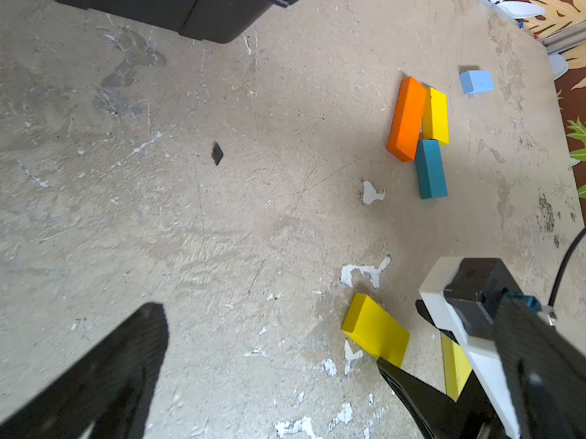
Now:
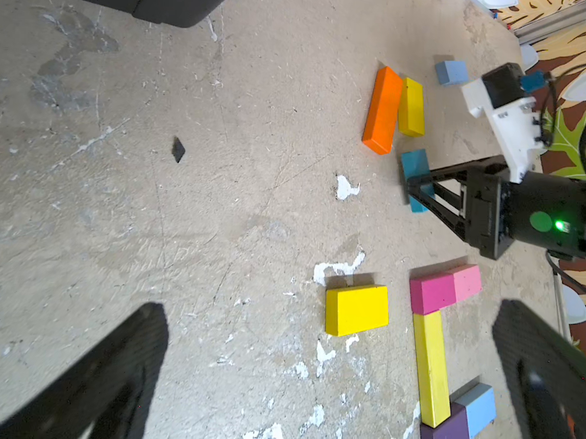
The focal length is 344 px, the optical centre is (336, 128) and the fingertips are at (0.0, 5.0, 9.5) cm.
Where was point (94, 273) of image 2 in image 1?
[145, 262]
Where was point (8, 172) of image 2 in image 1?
[77, 170]
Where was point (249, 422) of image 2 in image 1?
[281, 413]
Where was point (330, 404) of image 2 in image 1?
[357, 403]
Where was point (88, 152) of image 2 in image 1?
[140, 154]
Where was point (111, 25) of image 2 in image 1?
[161, 43]
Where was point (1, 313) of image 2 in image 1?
[70, 293]
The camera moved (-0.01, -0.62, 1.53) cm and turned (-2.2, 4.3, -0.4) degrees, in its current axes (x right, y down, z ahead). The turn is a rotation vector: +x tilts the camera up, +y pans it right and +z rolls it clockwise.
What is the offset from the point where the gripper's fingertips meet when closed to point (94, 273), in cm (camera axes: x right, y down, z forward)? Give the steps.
Same point in image 1: (145, 262)
Lens distortion: small
Corrected for the turn = (145, 262) rotated by (2.2, -4.3, 0.4) degrees = (112, 251)
Shift in y = 251 - 273 = -22 px
Pixels from centre = 251 - 128 = 123 px
Depth = (focal length * move down - pixels from centre * move ahead) / shift = (344 * (-0.62) - 123 * 1.53) / (-22) = (-213.28 - 188.19) / (-22) = -401.47 / (-22) = 18.2 cm
Right of the camera: about -12.9 cm
Down from the camera: about 7.2 cm
Offset = (right, down, depth) - fingertips = (-12.9, 7.2, 18.2) - (0.0, 5.0, 9.5) = (-12.9, 2.2, 8.7) cm
Between the fingers? no
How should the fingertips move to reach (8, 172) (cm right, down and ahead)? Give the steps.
Same point in image 1: (77, 170)
Lens distortion: small
Corrected for the turn = (77, 170) rotated by (2.2, -4.3, 0.4) degrees = (35, 157)
Shift in x = 35 - 8 = 27 px
Pixels from centre = 35 - 336 = -301 px
Depth = (focal length * move right - pixels from centre * move ahead) / shift = (344 * (-0.01) - (-301) * 1.53) / 27 = (-3.44 - (-460.53)) / 27 = 457.09 / 27 = 16.9 cm
Right of the camera = (x - centre x) * depth / focal length = (8 - 336) * 16.9 / 344 = -16.1 cm
Down from the camera = (y - centre y) * depth / focal length = (172 - 128) * 16.9 / 344 = 2.2 cm
Offset = (right, down, depth) - fingertips = (-16.1, 2.2, 16.9) - (0.0, 5.0, 9.5) = (-16.1, -2.8, 7.4) cm
Between the fingers? no
